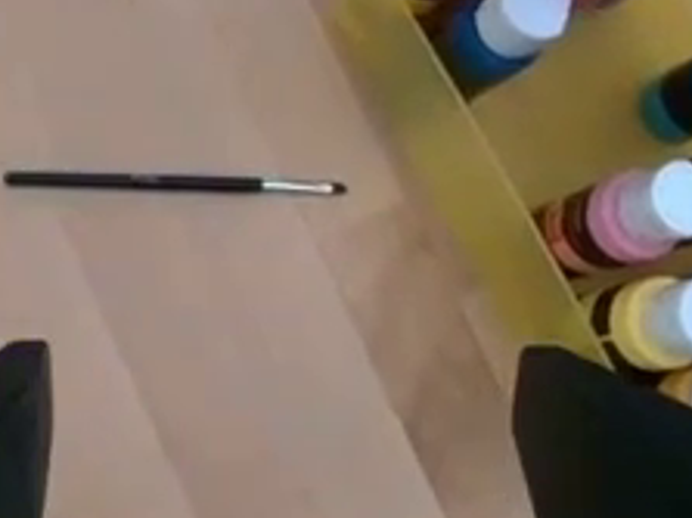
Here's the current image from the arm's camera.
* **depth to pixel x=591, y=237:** 394 millimetres
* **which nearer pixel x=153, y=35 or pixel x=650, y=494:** pixel x=650, y=494
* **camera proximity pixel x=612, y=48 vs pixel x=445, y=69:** pixel x=445, y=69
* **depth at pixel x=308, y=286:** 421 millimetres
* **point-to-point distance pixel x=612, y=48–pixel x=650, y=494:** 433 millimetres
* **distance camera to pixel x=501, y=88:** 467 millimetres
